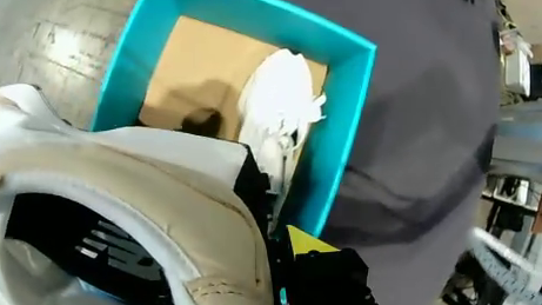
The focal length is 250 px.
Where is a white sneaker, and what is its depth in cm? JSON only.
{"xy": [279, 107], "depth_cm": 32.5}
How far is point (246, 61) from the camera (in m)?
0.398
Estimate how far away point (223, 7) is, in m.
0.314
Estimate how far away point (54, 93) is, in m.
1.004
